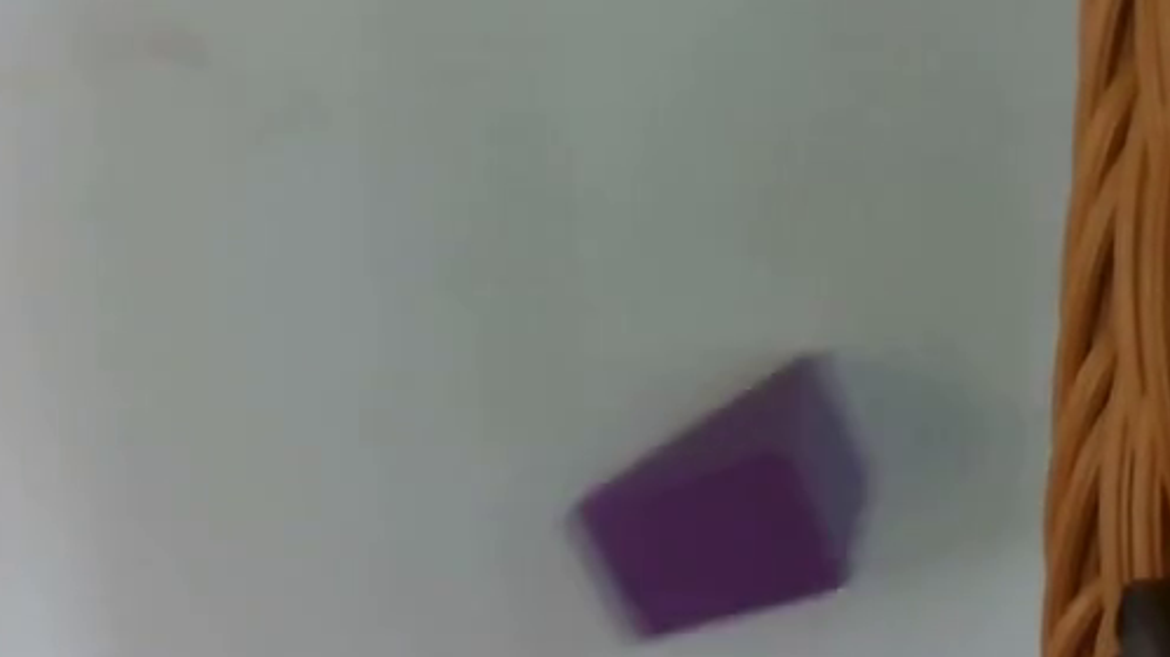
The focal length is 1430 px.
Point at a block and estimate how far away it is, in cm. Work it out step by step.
Position in the image: (735, 517)
Endpoints: (692, 427), (792, 600)
Size in pixels = √((792 − 692)² + (600 − 427)²) = 200 px
Physical size ≈ 3.6 cm
Depth = focal length × physical size ÷ size in pixels = 1430 × 3.6 ÷ 200 = 25.7 cm
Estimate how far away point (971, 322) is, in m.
0.299
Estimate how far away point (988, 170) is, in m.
0.300
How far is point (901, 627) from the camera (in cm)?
29.1
